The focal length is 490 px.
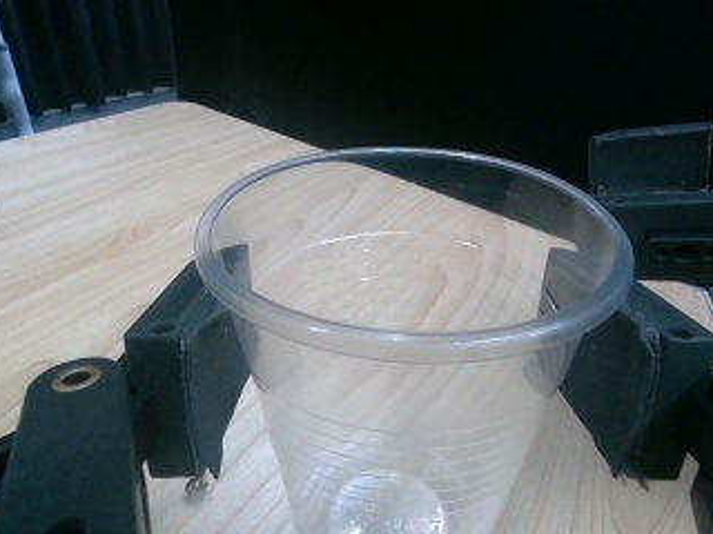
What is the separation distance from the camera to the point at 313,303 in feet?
0.399

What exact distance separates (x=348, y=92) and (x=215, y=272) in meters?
1.278

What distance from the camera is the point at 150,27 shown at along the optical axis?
7.027ft

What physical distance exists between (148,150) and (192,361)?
1.206 ft

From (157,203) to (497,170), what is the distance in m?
0.272

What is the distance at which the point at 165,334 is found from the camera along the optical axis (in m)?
0.070

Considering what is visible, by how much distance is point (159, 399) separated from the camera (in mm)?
73

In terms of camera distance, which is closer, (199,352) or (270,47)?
(199,352)

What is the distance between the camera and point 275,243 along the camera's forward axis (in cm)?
10.3

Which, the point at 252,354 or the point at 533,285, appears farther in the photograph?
the point at 533,285

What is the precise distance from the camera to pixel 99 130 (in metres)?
0.415

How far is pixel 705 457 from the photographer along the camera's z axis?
6.9 centimetres

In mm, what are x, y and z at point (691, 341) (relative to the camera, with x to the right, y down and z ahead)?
(48, 11, 69)

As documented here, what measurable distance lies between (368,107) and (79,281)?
3.602ft

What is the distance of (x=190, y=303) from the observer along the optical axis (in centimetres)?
7.9

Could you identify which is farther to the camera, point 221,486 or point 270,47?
point 270,47

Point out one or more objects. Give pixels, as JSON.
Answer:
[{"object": "clear plastic cup", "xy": [404, 334]}]

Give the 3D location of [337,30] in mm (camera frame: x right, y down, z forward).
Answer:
(-48, -589, 1197)
